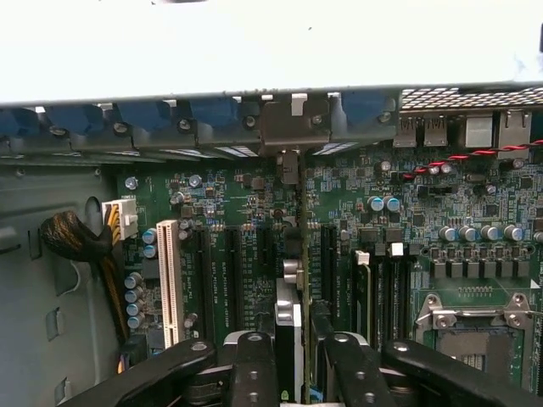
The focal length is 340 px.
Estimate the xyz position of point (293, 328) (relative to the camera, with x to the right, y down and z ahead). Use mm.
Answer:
(9, 48, 134)

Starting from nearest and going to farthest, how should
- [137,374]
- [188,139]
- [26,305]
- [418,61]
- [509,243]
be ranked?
[418,61]
[137,374]
[188,139]
[26,305]
[509,243]

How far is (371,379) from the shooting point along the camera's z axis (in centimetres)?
8.0

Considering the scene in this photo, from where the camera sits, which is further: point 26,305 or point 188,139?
point 26,305

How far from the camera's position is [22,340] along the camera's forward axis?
14.5 centimetres

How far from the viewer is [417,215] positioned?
21.1 cm

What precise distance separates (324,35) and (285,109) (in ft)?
0.140

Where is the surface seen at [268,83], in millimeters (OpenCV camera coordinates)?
(0, -23, 62)

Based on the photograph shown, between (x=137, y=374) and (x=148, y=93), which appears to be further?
(x=137, y=374)

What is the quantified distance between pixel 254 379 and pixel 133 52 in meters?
0.077

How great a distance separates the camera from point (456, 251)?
0.213 metres

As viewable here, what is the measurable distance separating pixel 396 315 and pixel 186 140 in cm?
18.1

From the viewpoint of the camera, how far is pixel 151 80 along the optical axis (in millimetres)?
62

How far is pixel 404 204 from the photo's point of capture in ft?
0.695

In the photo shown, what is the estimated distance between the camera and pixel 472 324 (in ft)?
0.711

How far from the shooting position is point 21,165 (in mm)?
146

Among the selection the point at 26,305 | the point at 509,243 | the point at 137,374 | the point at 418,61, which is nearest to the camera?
the point at 418,61

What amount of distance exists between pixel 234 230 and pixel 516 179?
0.592ft

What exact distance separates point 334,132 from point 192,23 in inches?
2.18

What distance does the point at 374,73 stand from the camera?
61mm

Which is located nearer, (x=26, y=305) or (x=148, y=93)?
(x=148, y=93)

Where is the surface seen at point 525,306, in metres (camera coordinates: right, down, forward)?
(0.166, 0.064, 0.215)

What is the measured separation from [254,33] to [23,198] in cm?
14.1
